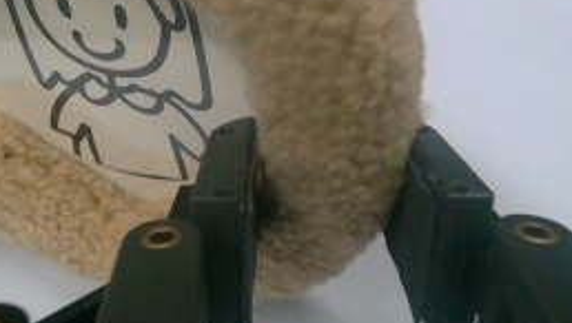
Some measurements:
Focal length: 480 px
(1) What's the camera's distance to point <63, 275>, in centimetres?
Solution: 15.5
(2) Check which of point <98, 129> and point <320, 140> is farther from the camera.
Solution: point <98, 129>
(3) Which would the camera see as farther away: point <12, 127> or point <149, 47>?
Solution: point <12, 127>
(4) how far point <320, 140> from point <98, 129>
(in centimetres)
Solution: 7.1
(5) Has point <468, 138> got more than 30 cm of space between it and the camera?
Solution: Nope.
